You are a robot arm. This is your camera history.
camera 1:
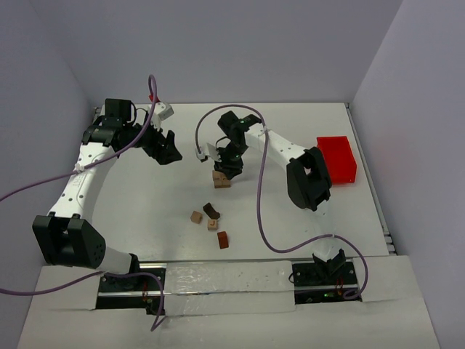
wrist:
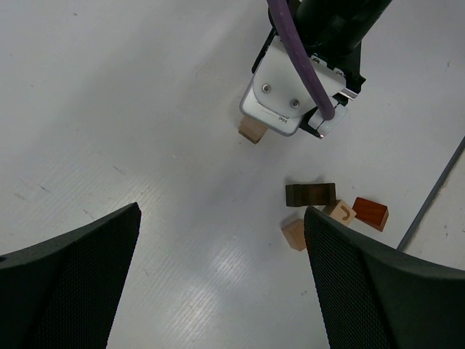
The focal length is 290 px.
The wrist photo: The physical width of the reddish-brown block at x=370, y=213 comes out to 33 mm.
